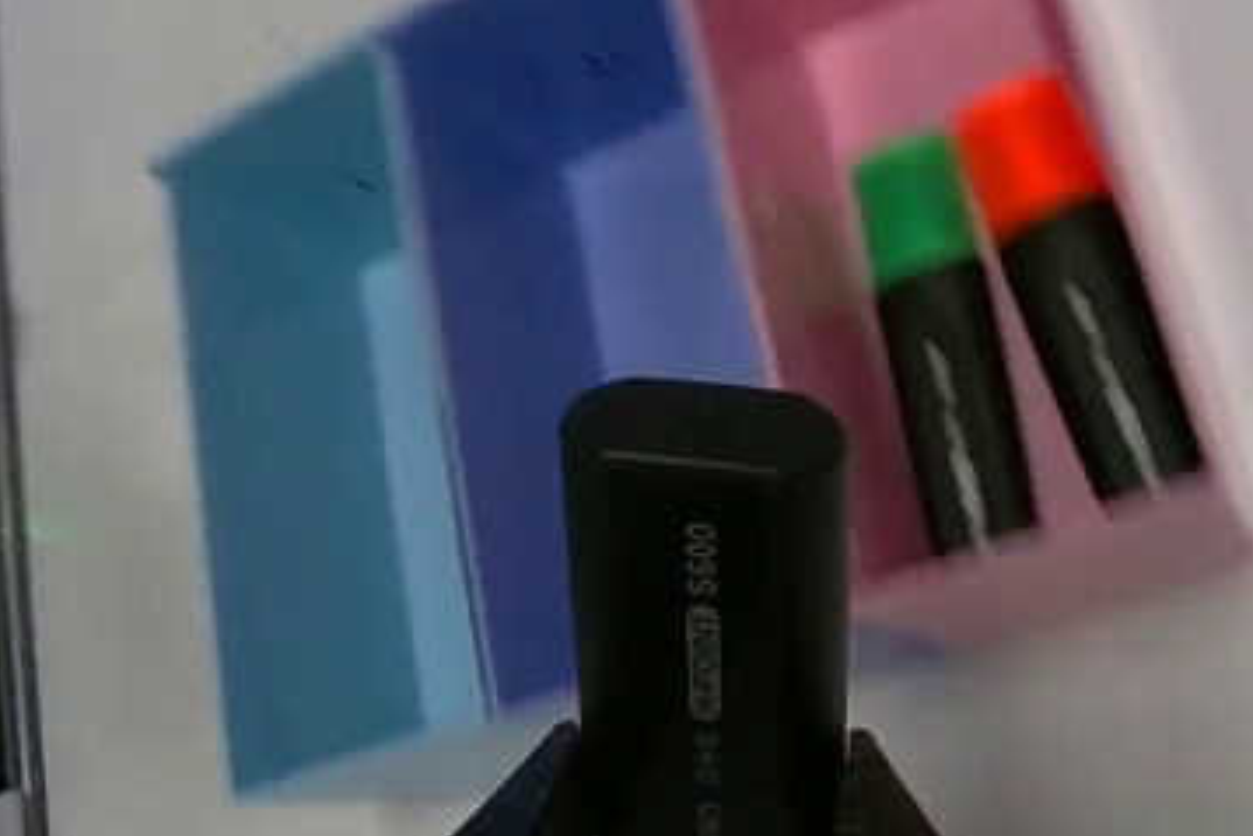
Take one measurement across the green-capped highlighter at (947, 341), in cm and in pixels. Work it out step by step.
Real size ≈ 2.5 cm
Endpoints: (886, 356), (995, 331)
Apparent size = √((995 − 886)² + (356 − 331)²) = 112 px
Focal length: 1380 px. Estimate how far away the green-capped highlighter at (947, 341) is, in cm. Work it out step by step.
Depth = focal length × real size / apparent size = 1380 × 2.5 / 112 = 30.8 cm
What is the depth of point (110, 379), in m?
0.454
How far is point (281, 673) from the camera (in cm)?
33.0
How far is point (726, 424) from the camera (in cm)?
11.6
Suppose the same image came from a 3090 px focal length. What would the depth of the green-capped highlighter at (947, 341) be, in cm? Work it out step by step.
Depth = focal length × real size / apparent size = 3090 × 2.5 / 112 = 69.0 cm
